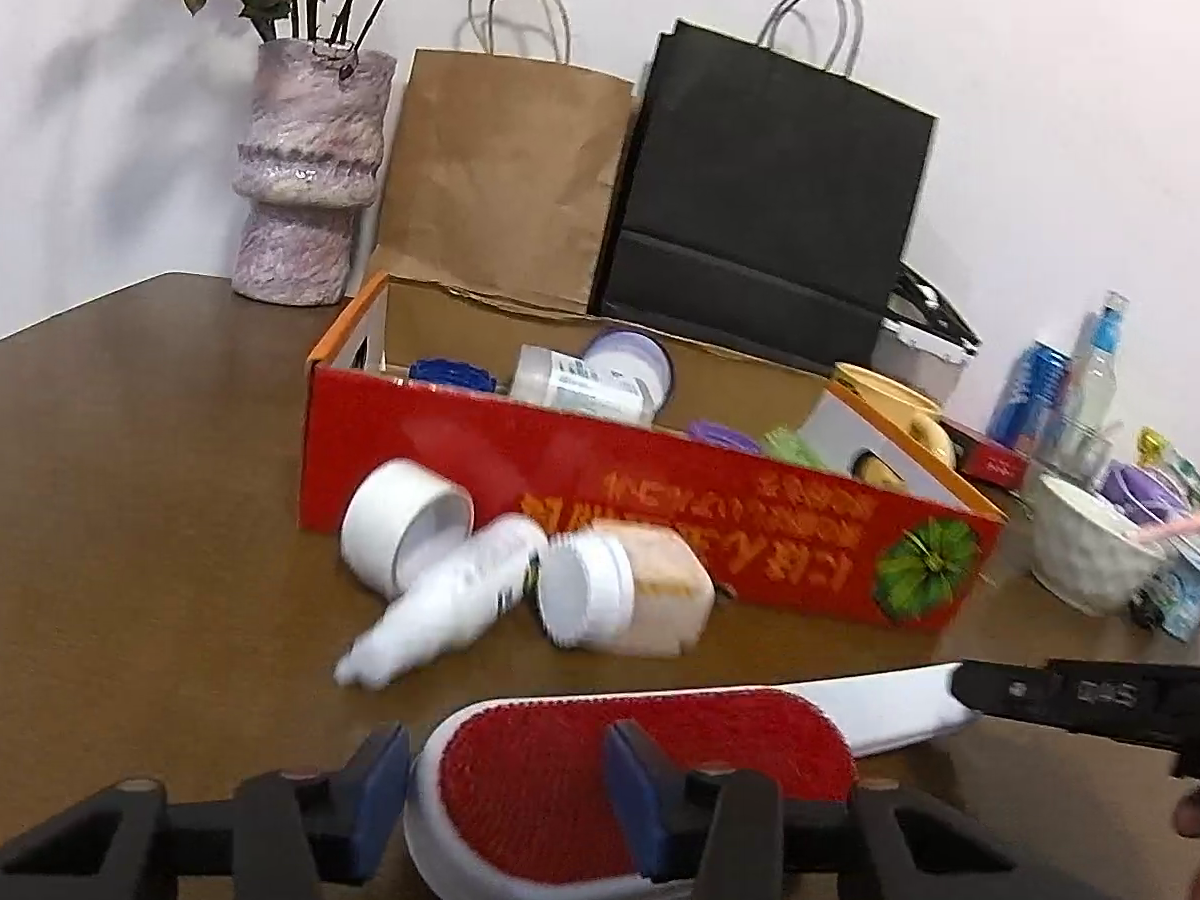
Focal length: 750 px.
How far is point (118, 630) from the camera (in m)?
0.219
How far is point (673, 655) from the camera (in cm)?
27.6
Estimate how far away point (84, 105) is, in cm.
60.7
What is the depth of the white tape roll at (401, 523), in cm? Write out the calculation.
Real size: about 4.6 cm
Edge pixels: (352, 572), (445, 479)
Size in pixels = sqrt((445 - 352)^2 + (572 - 479)^2) = 132 px
Distance from the camera = focal length * real size / size in pixels = 750 * 4.6 / 132 = 26.1 cm
